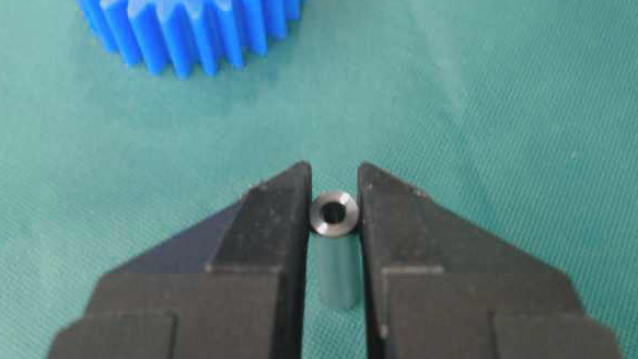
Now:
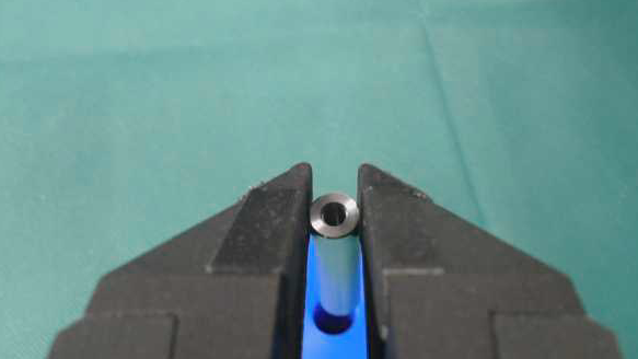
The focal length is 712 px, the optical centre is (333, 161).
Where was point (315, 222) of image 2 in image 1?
moved
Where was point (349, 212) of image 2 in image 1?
moved
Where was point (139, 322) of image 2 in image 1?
on the gripper
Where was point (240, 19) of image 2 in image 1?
out of view
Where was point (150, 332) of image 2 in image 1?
on the gripper
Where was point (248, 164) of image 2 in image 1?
out of view
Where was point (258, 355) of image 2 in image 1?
on the gripper
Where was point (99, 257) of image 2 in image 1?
out of view
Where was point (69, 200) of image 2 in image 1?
out of view
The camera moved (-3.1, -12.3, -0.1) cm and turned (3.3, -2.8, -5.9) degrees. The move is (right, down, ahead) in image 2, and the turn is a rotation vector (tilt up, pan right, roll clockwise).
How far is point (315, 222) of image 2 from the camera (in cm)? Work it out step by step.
Match in image 1: it moved, so can't triangulate
Estimated depth ~ 14.8 cm
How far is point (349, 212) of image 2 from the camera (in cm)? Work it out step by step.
Match in image 1: it moved, so can't triangulate
Estimated depth ~ 15.2 cm
